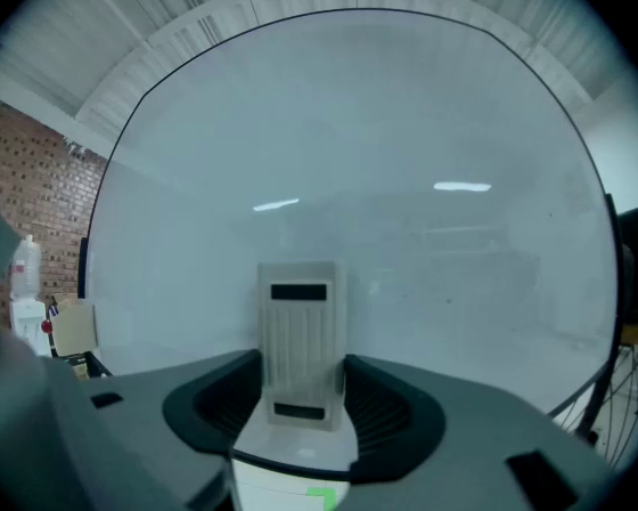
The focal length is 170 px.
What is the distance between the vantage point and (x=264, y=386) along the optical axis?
8.3 centimetres

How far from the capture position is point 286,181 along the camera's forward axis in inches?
5.80

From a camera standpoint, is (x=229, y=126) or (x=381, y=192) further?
(x=229, y=126)

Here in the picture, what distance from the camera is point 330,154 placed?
0.478 feet

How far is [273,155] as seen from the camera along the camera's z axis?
0.505 feet

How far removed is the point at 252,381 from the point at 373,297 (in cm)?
10.1

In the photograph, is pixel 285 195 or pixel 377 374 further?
pixel 285 195

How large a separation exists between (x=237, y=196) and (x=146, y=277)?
0.566ft

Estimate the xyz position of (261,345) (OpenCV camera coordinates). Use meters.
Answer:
(-0.033, 0.052, 0.090)

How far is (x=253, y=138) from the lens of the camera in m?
0.162

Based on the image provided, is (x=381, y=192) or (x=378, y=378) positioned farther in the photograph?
(x=381, y=192)

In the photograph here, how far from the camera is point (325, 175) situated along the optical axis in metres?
0.143

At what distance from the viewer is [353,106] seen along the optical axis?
5.95 inches

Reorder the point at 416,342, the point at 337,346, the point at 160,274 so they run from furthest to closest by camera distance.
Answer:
the point at 160,274
the point at 416,342
the point at 337,346

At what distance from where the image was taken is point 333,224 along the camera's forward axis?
0.447 feet

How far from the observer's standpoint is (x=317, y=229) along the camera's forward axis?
138 millimetres

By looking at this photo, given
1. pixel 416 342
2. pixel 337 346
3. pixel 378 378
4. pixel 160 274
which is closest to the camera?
pixel 378 378

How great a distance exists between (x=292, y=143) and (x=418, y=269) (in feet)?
0.530

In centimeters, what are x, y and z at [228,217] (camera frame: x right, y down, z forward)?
(-8.7, -3.8, 15.2)

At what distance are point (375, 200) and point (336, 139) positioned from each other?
71mm

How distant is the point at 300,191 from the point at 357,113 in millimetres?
106

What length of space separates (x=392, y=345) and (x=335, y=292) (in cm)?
7.7

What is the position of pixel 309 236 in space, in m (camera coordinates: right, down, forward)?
(-0.008, -0.015, 0.138)
